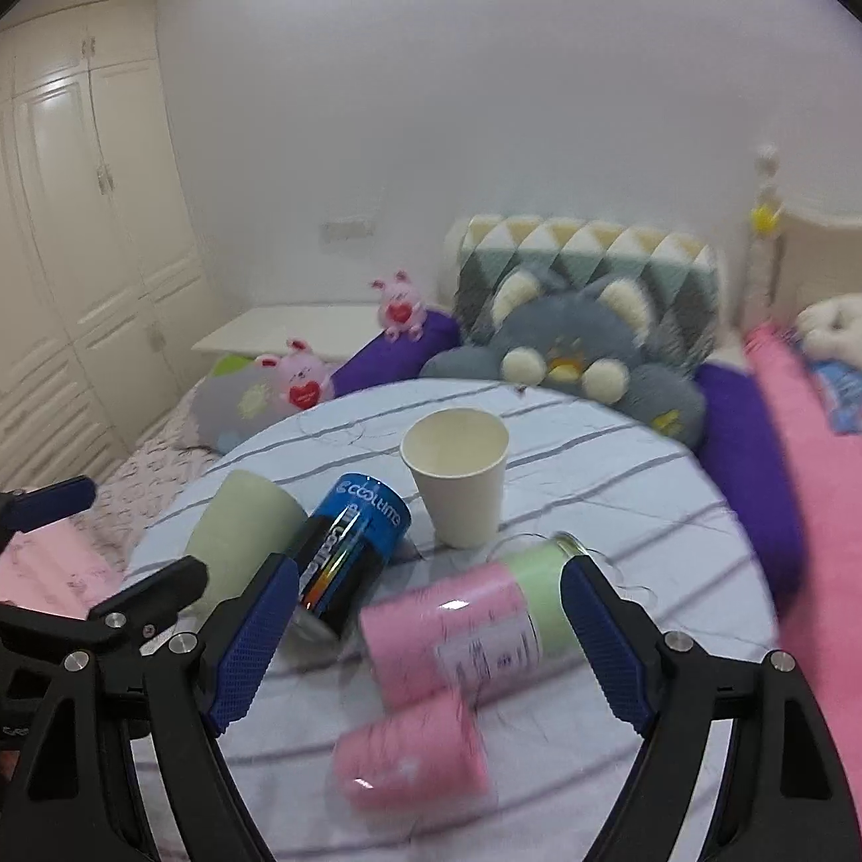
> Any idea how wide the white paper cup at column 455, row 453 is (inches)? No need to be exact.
That'd be about 2in.
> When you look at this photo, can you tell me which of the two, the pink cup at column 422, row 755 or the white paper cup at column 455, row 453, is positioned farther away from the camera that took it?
Looks like the white paper cup.
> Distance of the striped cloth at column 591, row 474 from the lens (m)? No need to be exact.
I'd say 0.34m.
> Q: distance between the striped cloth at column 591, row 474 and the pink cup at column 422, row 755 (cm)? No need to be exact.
Best guess: 27cm.
